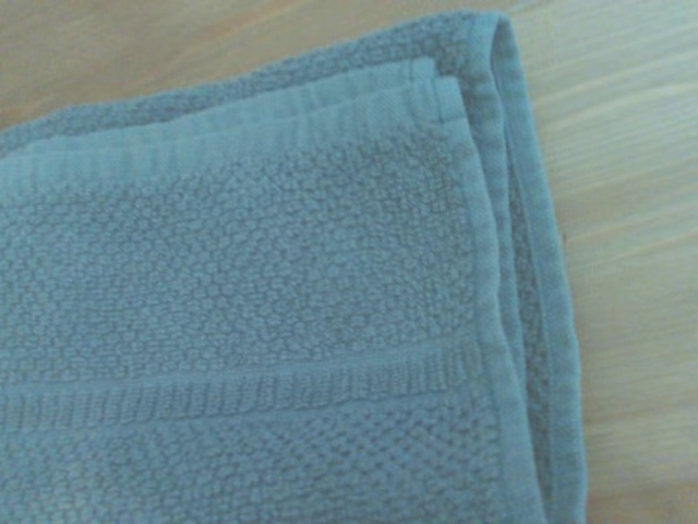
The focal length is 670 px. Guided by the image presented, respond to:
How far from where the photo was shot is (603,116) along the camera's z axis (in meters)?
0.21

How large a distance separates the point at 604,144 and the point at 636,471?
98mm

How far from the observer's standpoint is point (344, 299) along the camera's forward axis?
0.694 ft

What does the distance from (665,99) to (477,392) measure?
0.11 m

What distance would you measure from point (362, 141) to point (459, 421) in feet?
0.30

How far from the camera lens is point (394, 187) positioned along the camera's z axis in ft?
0.70

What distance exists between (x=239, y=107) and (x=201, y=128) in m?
0.01

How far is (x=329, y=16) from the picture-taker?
25.7 cm

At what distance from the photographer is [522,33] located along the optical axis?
0.23 m

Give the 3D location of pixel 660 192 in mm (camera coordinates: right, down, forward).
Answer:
(94, -22, 203)

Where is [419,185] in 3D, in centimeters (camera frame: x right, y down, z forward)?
(2.3, -2.5, 21.2)

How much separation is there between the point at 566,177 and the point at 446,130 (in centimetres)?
4.1

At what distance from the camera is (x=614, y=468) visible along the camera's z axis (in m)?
0.19

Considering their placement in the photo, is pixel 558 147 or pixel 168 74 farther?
pixel 168 74

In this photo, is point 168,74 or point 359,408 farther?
point 168,74

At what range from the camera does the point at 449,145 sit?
0.689ft

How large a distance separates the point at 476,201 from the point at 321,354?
2.65 inches

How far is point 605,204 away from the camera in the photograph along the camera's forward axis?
208 mm

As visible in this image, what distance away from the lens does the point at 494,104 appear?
0.21 m

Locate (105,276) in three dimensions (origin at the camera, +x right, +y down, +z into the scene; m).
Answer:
(-0.082, 0.004, 0.230)
